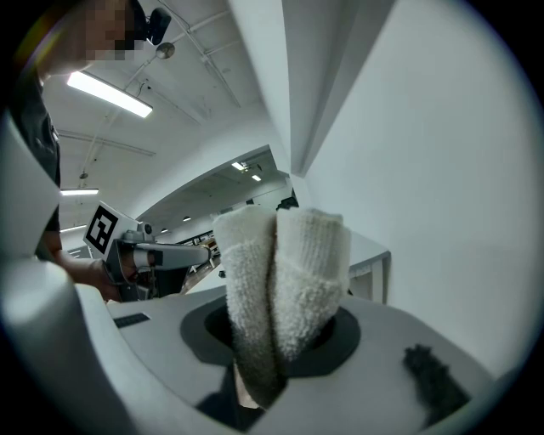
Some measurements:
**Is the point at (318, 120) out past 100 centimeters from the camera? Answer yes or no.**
No.

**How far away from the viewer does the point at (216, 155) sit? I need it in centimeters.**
220.1 centimeters.

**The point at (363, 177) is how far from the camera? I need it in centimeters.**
43.4 centimeters.

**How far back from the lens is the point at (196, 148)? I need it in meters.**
2.233 meters.

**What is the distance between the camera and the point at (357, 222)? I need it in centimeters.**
62.5 centimeters.

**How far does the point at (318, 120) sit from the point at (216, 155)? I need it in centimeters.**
220.6 centimeters.

